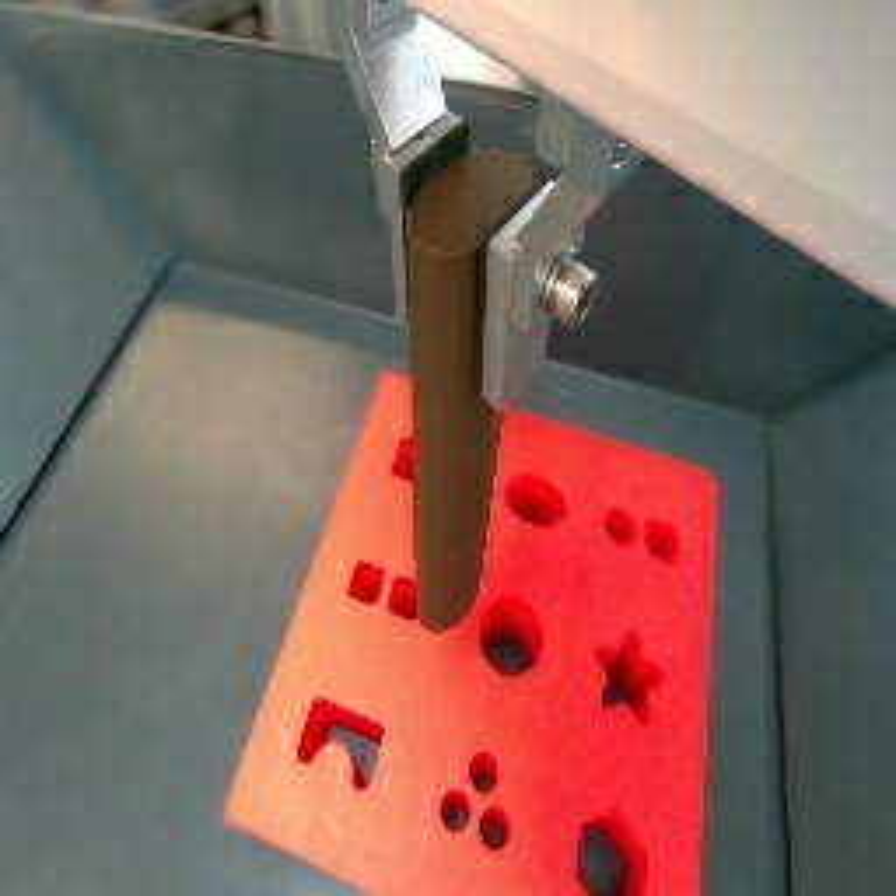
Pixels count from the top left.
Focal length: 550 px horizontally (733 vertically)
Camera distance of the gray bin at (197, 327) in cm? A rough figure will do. roughly 48 cm
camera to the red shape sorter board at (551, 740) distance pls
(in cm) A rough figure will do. roughly 29 cm
